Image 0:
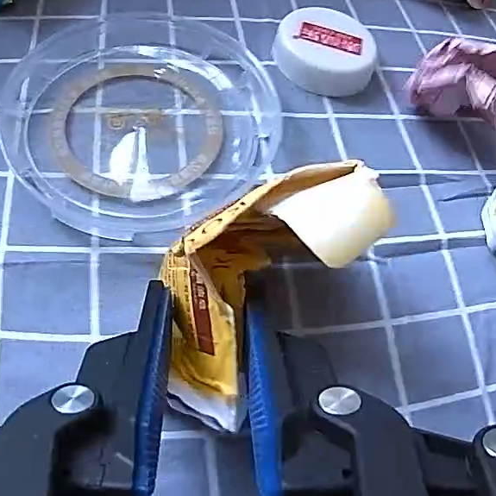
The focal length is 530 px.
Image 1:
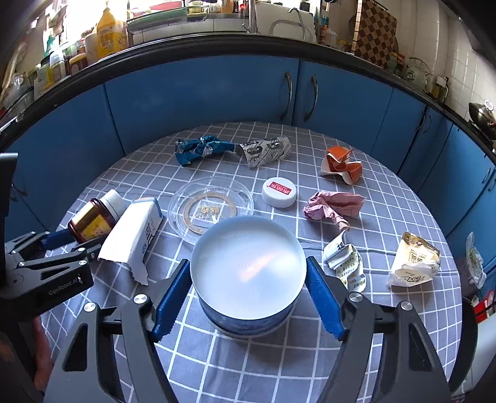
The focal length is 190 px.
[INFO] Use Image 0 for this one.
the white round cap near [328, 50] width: 1.6 in
